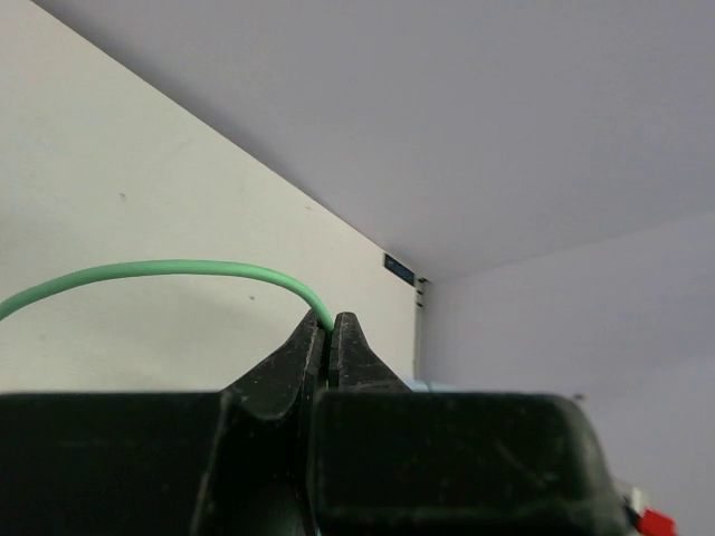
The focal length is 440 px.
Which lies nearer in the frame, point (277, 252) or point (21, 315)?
point (21, 315)

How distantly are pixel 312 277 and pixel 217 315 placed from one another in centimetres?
19.0

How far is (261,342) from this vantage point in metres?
0.61

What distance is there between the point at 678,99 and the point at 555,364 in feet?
1.43

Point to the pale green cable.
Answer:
(168, 268)

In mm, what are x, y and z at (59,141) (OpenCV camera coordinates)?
(-316, -143, 474)

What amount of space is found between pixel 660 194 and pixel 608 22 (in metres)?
0.33

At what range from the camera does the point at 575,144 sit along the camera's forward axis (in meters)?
0.60

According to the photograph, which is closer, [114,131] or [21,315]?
[21,315]

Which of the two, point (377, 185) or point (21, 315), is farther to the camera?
point (377, 185)

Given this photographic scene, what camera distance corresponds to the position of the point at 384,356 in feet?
2.63

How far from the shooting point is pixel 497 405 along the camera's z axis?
0.03 m

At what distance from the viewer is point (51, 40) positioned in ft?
1.62

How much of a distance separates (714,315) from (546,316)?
23.8 cm

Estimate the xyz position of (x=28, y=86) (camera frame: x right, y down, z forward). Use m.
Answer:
(-0.343, -0.199, 0.464)

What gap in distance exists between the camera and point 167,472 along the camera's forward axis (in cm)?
3.2

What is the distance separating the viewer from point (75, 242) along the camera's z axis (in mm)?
460

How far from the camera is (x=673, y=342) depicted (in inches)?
25.57
